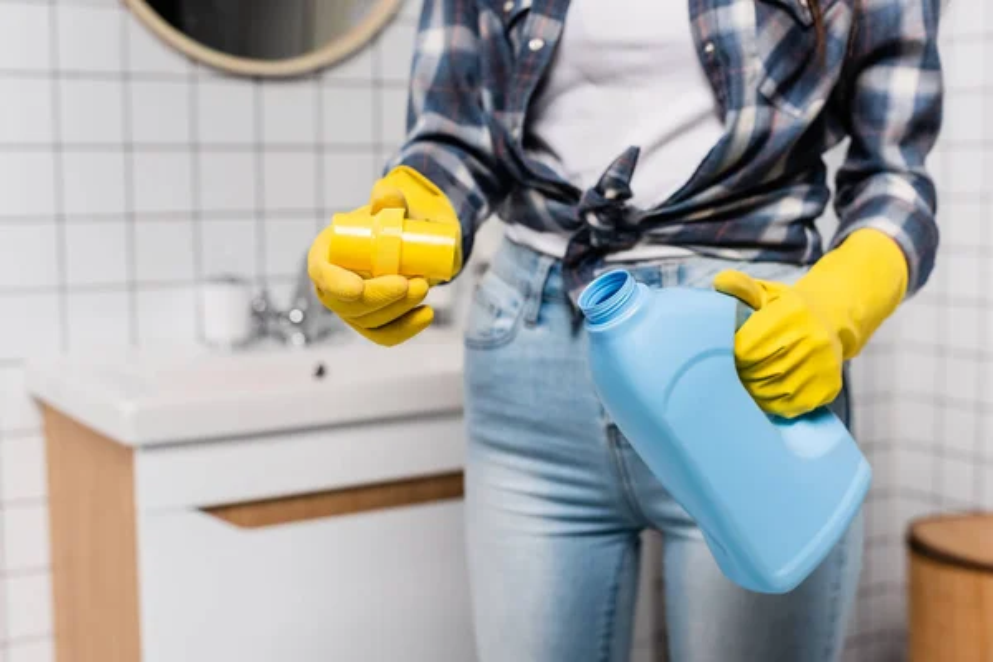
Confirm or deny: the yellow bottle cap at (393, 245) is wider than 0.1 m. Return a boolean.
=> false
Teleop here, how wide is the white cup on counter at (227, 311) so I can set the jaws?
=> approximately 0.06 m
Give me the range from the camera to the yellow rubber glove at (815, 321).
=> approximately 1.61 m
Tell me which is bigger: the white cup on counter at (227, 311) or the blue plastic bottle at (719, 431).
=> the blue plastic bottle
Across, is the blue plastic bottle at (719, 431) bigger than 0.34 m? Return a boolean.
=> false
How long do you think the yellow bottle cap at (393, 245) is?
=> approximately 0.11 m
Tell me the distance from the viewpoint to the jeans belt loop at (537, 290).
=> approximately 1.87 m
